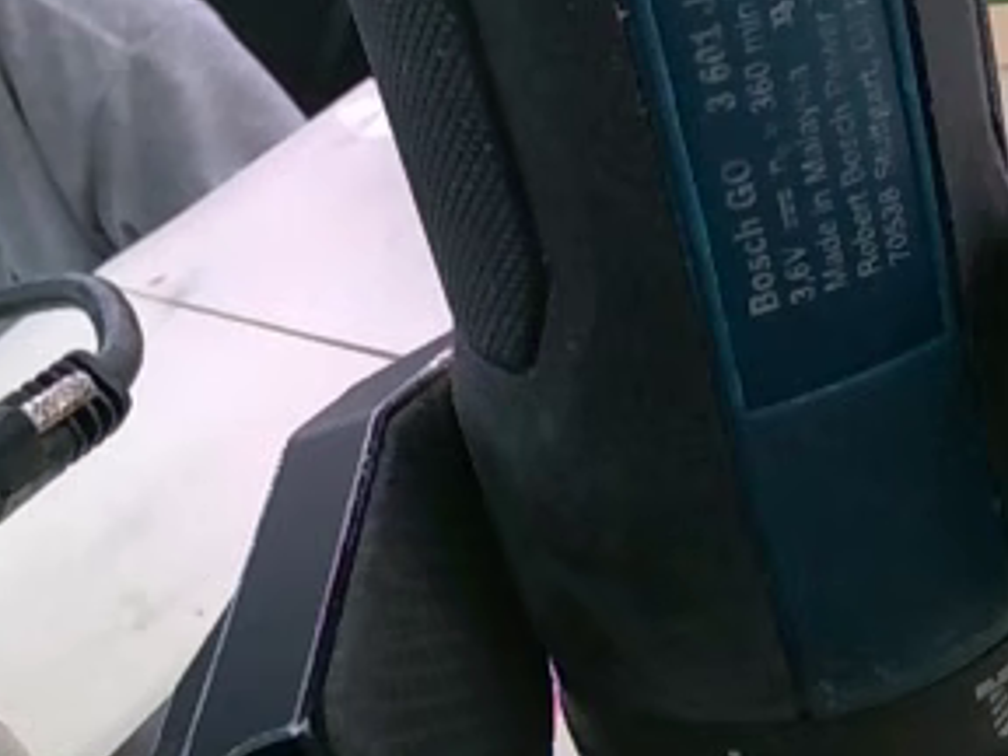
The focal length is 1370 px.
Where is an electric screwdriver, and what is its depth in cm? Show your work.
Location: (687, 99)
Edges: (400, 145), (982, 5)
Apparent size = sqrt((982 - 400)^2 + (145 - 5)^2) = 599 px
Physical size: about 3.0 cm
Depth = focal length * physical size / apparent size = 1370 * 3.0 / 599 = 6.9 cm
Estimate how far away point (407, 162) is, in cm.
7.0
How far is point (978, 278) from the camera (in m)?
0.073
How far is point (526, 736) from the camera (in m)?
0.081
